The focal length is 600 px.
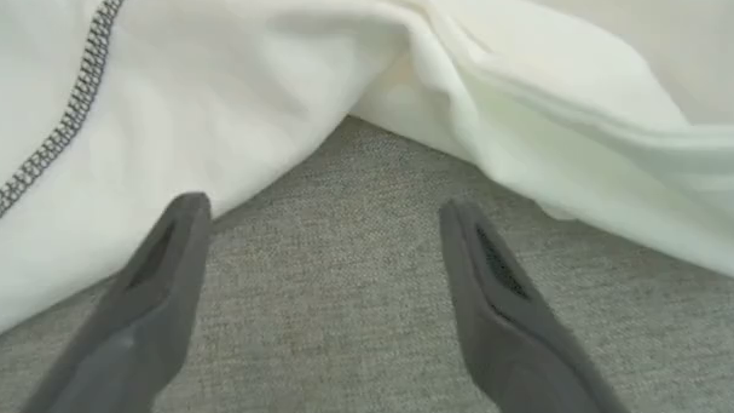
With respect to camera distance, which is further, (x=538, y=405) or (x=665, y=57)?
(x=665, y=57)

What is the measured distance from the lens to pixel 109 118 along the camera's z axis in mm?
145

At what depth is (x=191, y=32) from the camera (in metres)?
0.138

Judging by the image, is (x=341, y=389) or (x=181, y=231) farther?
(x=341, y=389)

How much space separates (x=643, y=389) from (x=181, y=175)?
116 mm

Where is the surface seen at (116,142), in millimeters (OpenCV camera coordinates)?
(-63, -16, 144)

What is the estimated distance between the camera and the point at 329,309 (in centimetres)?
14.4

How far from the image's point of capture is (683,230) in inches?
5.34

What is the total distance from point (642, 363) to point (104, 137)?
0.453 feet

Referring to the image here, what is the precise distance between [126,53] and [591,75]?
0.364ft

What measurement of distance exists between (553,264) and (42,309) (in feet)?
0.410

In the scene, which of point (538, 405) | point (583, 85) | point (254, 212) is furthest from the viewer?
point (254, 212)

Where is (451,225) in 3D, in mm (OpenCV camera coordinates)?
(14, 3, 103)

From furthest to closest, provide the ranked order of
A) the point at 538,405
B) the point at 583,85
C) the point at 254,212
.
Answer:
the point at 254,212 → the point at 583,85 → the point at 538,405

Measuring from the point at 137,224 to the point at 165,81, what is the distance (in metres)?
0.036

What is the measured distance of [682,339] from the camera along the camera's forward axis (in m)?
0.145

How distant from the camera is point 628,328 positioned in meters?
0.146

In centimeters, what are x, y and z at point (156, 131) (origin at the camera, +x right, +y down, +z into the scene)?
(-5.2, -1.8, 14.3)

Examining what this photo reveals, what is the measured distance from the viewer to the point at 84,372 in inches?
2.73

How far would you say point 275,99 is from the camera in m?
0.137

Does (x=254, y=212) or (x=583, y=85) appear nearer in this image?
(x=583, y=85)

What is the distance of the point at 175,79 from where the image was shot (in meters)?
0.143

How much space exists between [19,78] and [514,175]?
131 mm
